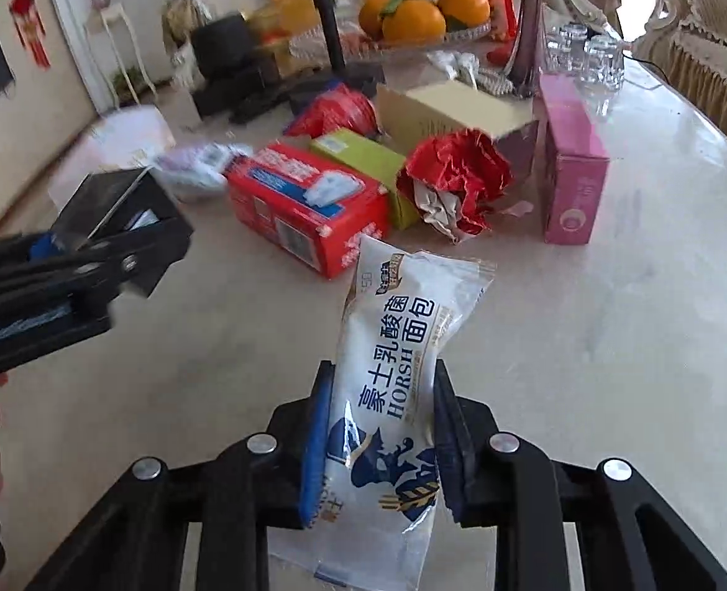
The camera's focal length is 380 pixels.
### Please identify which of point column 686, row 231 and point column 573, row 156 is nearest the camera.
I'd say point column 573, row 156.

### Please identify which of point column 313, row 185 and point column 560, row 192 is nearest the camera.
I'd say point column 560, row 192.

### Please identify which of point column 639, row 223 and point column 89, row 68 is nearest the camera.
I'd say point column 639, row 223.

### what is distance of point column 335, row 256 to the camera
Its depth is about 18.9 centimetres.

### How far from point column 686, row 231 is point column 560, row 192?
It's about 10.6 centimetres.

